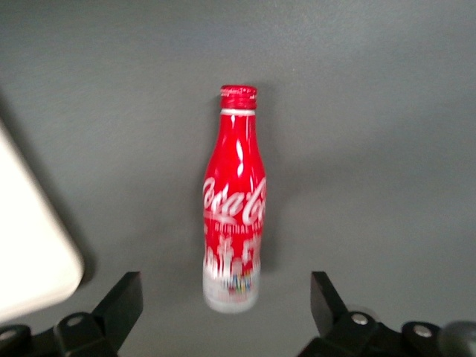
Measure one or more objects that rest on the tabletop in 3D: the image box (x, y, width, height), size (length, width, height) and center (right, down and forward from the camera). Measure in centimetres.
- red coca-cola bottle: [203, 85, 63, 228], [18.0, 4.7, 5.2], [-0.5, 1.7, 24.0] cm

